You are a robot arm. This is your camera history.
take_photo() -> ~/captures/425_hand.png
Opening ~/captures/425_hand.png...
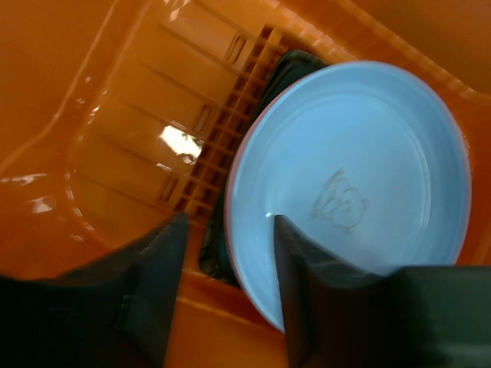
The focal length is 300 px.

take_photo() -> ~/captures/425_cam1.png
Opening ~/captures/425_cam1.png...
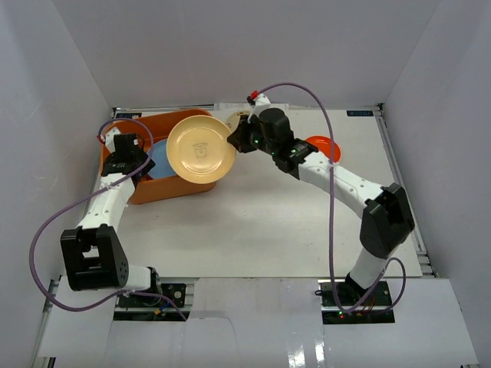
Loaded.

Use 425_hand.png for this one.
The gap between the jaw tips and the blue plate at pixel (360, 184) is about 5 in.
